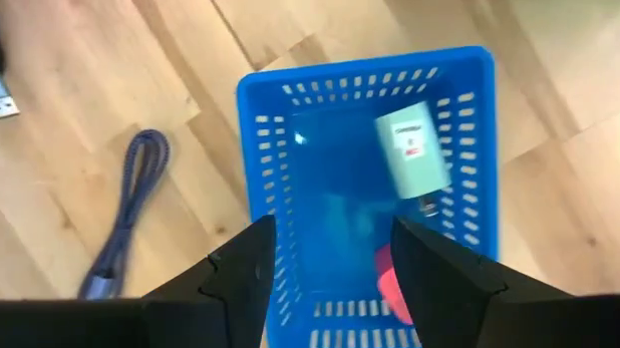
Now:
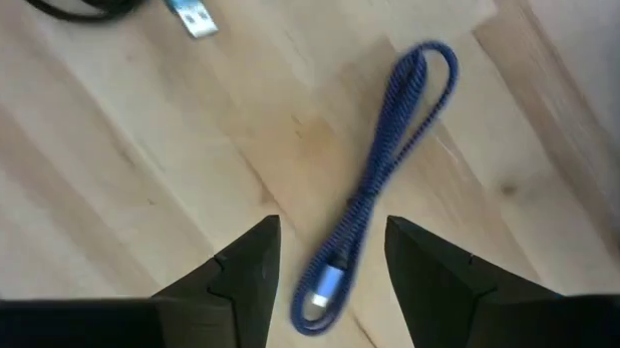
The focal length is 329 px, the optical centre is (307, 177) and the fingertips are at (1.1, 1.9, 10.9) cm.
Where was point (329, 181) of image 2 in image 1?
[106, 215]
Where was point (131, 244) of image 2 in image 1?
out of view
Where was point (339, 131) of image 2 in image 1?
[111, 182]
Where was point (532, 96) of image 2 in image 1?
[227, 167]
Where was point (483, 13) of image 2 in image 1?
[192, 112]
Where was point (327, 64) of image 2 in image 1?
[100, 138]
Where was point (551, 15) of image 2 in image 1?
[233, 117]
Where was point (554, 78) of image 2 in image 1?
[239, 157]
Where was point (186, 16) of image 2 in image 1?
out of view
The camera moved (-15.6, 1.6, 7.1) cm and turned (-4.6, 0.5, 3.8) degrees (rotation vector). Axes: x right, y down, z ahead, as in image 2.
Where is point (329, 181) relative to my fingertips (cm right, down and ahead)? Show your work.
Same point in image 1: (106, 215)
Lens distortion: small
With the camera's turn undone = (106, 215) rotated by (4.6, -0.5, -3.8) degrees = (106, 202)
Parallax in x = 106 - 329 = -223 px
Pixels from centre = 106 - 307 = -201 px
Depth = (focal length · move right - pixels from centre · move ahead) / parallax = (329 · (-15.6) - (-201) · 7.1) / (-223) = (-5132.4 - (-1427.1)) / (-223) = -3705.3 / (-223) = 16.6 cm
Right of the camera = (x - centre x) · depth / focal length = (329 - 307) · 16.6 / 329 = 1.1 cm
Down from the camera = (y - centre y) · depth / focal length = (181 - 177) · 16.6 / 329 = 0.2 cm
Offset = (right, down, depth) - fingertips = (1.1, 0.2, 16.6) - (1.1, 1.9, 10.9) = (0.0, -1.7, 5.7) cm
Between the fingers? no
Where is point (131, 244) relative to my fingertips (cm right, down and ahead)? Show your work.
Same point in image 1: out of view, so can't triangulate
Estimated depth ≈ 18.3 cm
Right of the camera = (x - centre x) · depth / focal length = (131 - 307) · 18.3 / 329 = -9.8 cm
Down from the camera = (y - centre y) · depth / focal length = (244 - 177) · 18.3 / 329 = 3.7 cm
Offset = (right, down, depth) - fingertips = (-9.8, 3.7, 18.3) - (1.1, 1.9, 10.9) = (-10.9, 1.8, 7.4) cm
Between the fingers? no
